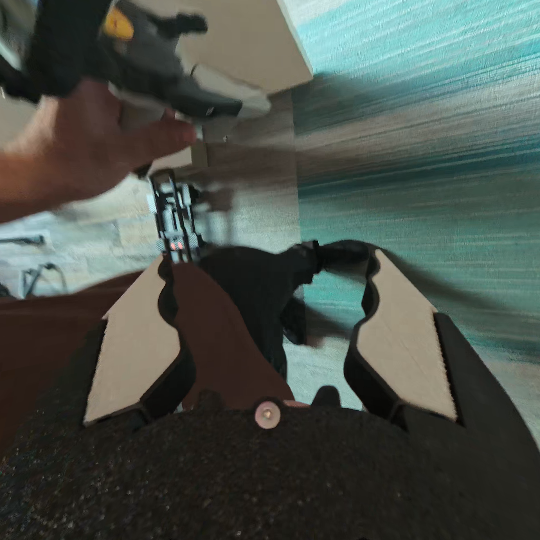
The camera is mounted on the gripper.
1. Is the camera more than 80 in away from the surface at <453, 253>?
1) No 2) Yes
1
2. Which lies at the greater depth: the surface at <67, 33> or the surface at <247, 239>?
1) the surface at <67, 33> 2) the surface at <247, 239>
2
3. what is distance of the surface at <477, 227> to the camera
1) 30.9 in 2) 80.1 in 3) 49.7 in
1
4. Tell me the distance from the viewpoint to the surface at <245, 40>.
1) 6.0 in 2) 27.6 in 3) 12.8 in
2
5. Find the depth of the surface at <449, 200>.
1) 6.8 in 2) 31.6 in 3) 14.7 in 4) 67.9 in
2
